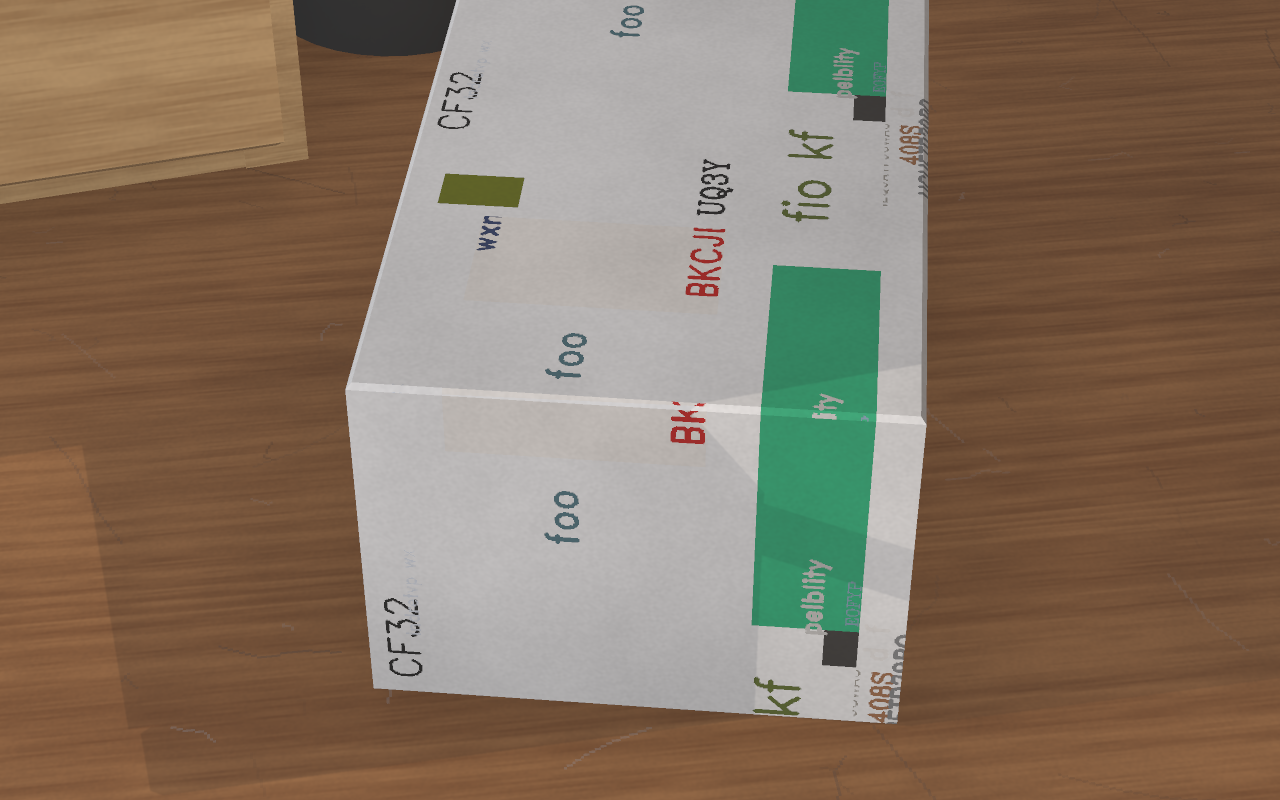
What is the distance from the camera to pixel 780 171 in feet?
1.30

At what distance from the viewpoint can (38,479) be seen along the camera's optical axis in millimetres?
432

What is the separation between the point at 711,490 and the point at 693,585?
0.063 ft

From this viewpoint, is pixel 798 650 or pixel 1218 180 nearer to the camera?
pixel 798 650

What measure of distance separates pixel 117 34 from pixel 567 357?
0.260ft

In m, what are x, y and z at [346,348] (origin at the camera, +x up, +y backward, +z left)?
(0.009, -0.460, 0.054)

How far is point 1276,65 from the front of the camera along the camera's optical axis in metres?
0.54

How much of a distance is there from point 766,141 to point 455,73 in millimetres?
55

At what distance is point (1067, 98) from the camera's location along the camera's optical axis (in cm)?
52.5

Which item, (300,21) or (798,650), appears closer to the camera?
(798,650)

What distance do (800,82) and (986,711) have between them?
10.7cm

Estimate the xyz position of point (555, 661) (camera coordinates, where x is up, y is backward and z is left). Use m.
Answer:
(-0.040, -0.386, 0.013)

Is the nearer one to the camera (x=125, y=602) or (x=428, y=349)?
(x=428, y=349)

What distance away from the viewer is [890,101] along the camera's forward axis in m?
0.41

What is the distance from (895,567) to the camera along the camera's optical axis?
367 mm

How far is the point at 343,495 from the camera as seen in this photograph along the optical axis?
42.9cm

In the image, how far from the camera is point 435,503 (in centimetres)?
36.7
